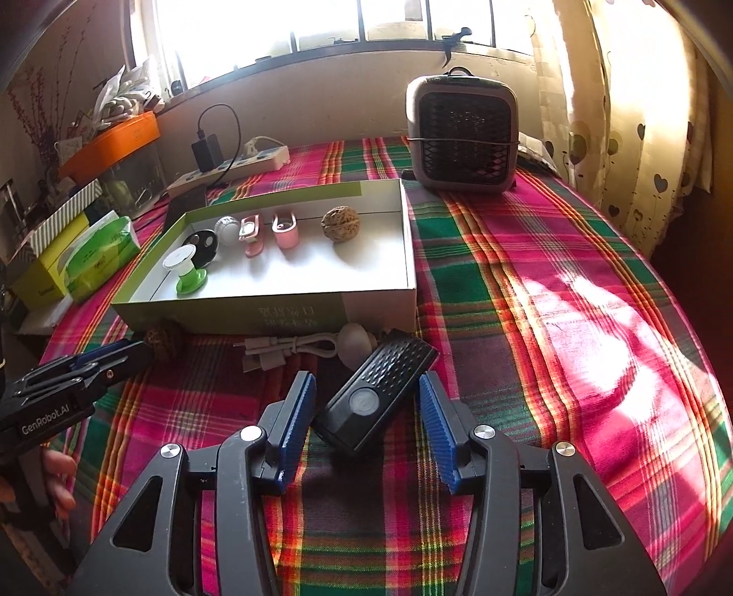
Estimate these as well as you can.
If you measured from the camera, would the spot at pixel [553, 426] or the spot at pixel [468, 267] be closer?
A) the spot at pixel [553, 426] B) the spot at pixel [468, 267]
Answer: A)
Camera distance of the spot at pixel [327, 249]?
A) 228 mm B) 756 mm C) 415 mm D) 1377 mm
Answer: A)
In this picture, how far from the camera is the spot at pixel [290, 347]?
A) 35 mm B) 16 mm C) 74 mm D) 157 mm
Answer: D)
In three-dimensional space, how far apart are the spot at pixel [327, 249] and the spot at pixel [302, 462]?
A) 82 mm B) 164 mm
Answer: B)
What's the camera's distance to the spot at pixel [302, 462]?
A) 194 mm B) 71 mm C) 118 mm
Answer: C)
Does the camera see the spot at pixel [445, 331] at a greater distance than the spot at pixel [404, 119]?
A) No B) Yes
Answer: A)
